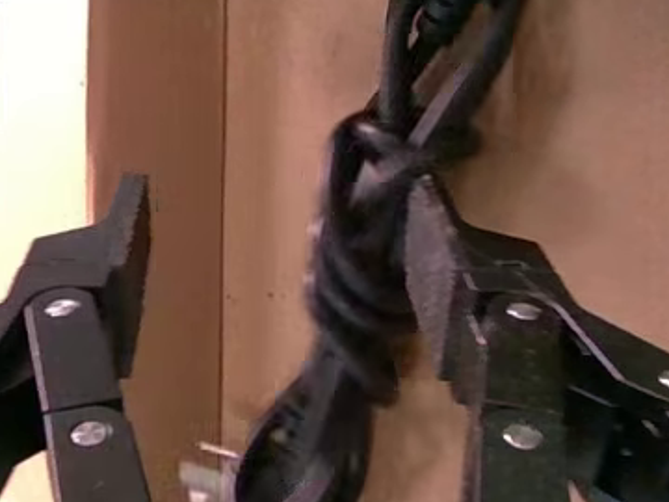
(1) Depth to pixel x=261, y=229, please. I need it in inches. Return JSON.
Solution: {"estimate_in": 10.5}
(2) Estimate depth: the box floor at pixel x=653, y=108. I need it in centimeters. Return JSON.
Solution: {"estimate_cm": 19.5}
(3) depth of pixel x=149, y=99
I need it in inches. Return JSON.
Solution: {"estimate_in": 10.0}
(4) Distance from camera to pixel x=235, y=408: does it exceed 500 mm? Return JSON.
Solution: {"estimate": false}
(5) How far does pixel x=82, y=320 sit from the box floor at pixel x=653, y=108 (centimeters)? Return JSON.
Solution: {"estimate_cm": 14.2}
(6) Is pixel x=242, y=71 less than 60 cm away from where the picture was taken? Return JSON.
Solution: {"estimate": true}
